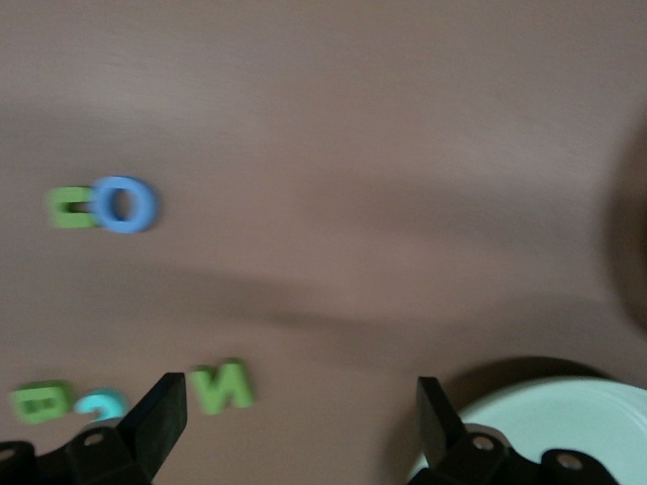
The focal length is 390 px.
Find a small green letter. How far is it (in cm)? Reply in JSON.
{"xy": [38, 401], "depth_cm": 24.1}
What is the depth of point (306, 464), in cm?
25.8
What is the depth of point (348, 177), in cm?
21.8
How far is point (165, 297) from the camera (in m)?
0.232
